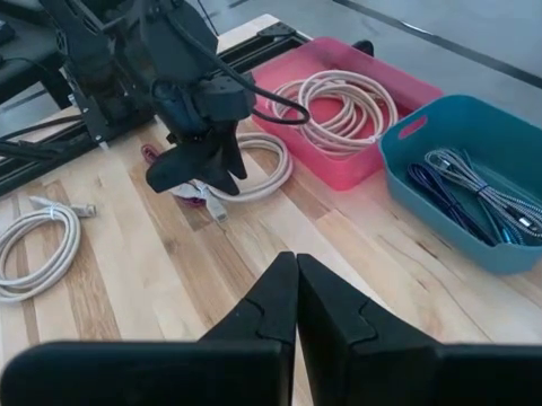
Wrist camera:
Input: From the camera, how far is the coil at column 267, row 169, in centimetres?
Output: 54.1 cm.
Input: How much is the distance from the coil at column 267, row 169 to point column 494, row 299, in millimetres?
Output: 321 mm.
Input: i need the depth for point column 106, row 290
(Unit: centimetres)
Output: 45.5 cm.
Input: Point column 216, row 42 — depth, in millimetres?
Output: 334 mm.
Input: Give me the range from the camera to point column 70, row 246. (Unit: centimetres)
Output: 48.9 cm.
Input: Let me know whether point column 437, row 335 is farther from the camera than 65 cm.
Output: No.
